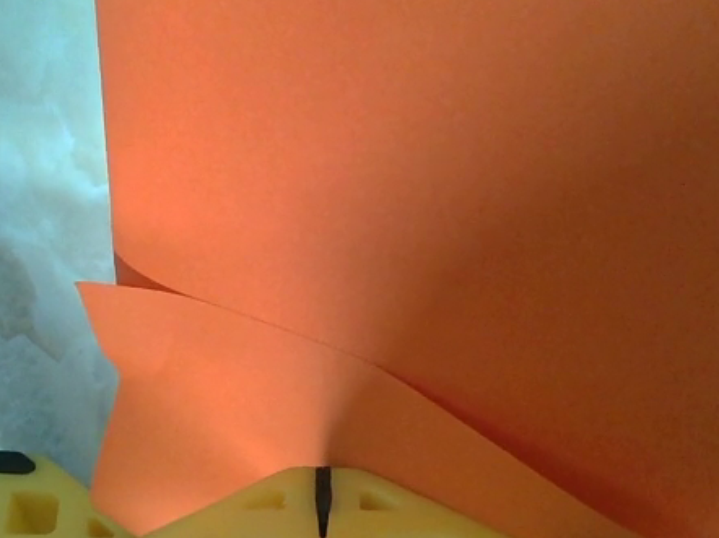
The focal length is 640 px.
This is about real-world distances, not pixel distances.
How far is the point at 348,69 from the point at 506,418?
44 mm

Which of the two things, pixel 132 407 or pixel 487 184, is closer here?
pixel 487 184

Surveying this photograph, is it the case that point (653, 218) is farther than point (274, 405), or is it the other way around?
point (274, 405)

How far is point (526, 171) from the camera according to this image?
64mm

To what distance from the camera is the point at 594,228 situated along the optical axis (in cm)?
6.2

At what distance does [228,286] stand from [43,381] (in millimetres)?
86

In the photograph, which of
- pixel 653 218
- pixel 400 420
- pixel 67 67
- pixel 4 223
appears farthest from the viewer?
pixel 4 223

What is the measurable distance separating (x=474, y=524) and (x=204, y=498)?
5.9cm

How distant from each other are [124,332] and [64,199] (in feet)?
0.09

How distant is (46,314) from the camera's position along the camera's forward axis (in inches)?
5.48

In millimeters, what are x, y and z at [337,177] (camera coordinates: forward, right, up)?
(77, -3, 11)

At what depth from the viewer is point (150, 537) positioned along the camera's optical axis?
0.07m

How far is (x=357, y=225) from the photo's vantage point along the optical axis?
0.08m

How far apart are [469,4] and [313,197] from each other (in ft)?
0.10

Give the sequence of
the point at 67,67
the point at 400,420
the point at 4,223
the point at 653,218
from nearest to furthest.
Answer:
the point at 653,218 → the point at 400,420 → the point at 67,67 → the point at 4,223

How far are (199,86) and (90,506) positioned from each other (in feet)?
0.33

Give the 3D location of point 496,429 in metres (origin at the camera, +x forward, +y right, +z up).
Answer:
(0.076, 0.016, -0.019)

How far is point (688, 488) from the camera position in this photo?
65 millimetres

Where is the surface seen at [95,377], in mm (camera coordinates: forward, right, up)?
(134, -57, -23)

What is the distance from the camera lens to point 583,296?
0.07 m

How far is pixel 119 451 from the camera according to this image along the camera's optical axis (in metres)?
0.13

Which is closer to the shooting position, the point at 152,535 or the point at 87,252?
the point at 152,535

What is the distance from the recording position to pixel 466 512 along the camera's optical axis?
8.2cm
